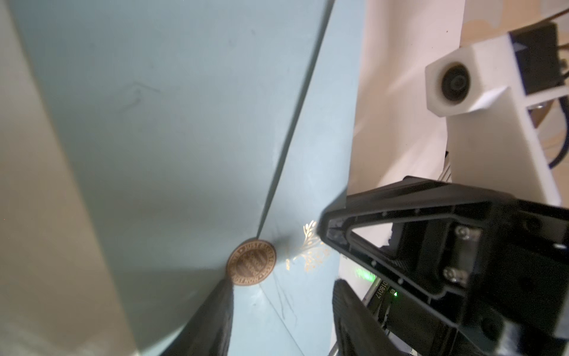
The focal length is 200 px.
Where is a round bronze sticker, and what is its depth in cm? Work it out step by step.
Pixel: (252, 261)
Edge pixels: (229, 275), (274, 249)
Size in the image = √((274 - 229)² + (275 - 249)²) = 52 px
Actual size ≈ 2.5 cm
Distance from the camera = focal length · actual size / size in the image = 200 · 2.5 / 52 = 9.6 cm
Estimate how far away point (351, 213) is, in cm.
11.3
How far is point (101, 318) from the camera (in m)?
0.068
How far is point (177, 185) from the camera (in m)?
0.071
